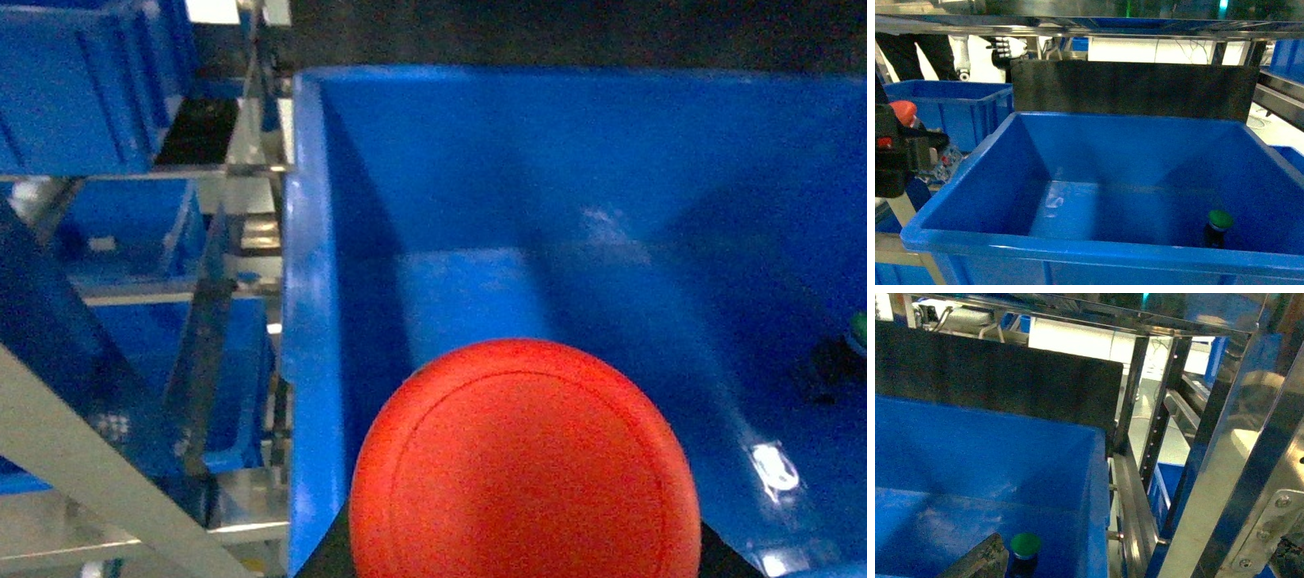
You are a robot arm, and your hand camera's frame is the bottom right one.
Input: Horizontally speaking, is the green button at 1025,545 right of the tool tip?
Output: No
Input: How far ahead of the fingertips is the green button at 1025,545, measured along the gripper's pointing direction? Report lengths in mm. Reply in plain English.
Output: The forward offset of the green button at 1025,545 from the gripper's fingertips along the tool axis is 229 mm.
